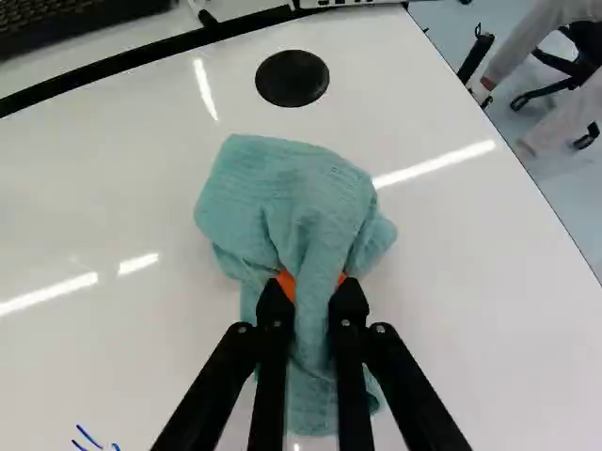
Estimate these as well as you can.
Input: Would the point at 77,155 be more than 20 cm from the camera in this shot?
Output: yes
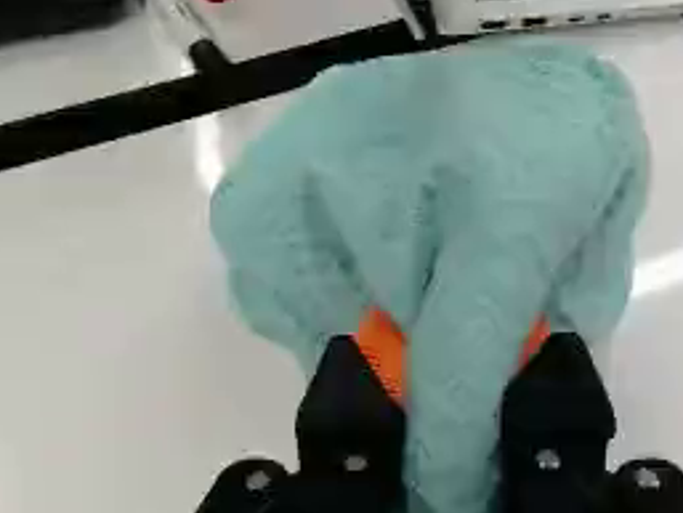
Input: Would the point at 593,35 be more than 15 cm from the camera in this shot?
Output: yes
